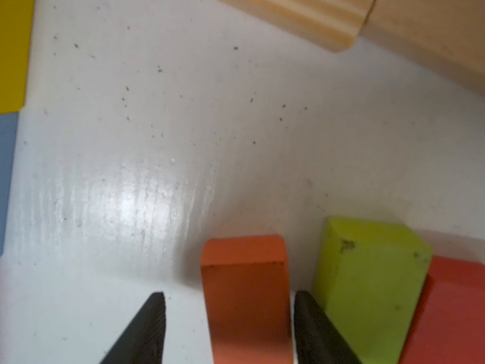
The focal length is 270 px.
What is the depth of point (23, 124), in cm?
9.7
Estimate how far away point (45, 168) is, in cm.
10.0
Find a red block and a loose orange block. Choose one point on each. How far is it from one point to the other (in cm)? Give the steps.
Red block: at (465, 317), depth ≈ 9.1 cm
Loose orange block: at (248, 295), depth ≈ 8.4 cm
Difference across the image ≈ 7.6 cm
Depth difference = 9.1 - 8.4 = 0.7 cm
Total distance = √(difference across the image² + depth difference²) = √(7.6² + 0.7²) = 7.6 cm
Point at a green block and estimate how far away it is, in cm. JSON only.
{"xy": [371, 274], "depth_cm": 8.8}
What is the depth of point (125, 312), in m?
0.115
